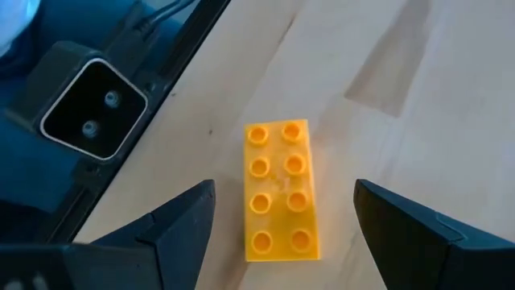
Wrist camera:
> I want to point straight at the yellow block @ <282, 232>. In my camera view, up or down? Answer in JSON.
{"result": "down"}
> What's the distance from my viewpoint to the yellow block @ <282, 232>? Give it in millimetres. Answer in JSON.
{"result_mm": 110}
